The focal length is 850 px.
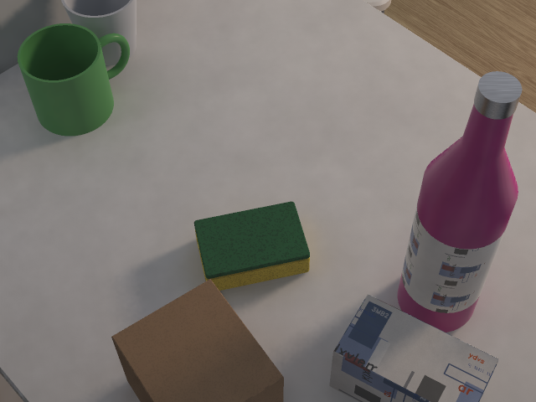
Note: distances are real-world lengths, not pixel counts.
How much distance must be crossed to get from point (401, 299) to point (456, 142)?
21.6 centimetres

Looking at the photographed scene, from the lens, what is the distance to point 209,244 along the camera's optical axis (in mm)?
835

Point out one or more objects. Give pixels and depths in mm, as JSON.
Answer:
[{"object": "bottle", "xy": [462, 212], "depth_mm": 659}, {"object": "sponge", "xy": [252, 245], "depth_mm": 834}]

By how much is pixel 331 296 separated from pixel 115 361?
0.714ft

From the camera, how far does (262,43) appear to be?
41.12 inches

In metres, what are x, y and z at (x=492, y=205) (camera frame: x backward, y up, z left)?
(-0.655, -0.004, -0.173)

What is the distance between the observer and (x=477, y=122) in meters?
0.608

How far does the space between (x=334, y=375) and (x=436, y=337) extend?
0.322 ft

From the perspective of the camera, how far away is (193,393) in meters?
0.683

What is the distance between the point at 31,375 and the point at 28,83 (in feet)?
1.028

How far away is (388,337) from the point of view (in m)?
0.730

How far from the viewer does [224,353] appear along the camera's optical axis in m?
0.703

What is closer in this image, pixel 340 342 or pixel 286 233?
pixel 340 342

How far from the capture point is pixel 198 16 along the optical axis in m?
1.074

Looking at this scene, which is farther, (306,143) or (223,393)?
(306,143)

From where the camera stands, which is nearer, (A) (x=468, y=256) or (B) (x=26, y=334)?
(A) (x=468, y=256)

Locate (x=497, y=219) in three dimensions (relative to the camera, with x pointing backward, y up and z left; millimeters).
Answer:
(-664, -15, -179)

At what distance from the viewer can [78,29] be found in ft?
3.093
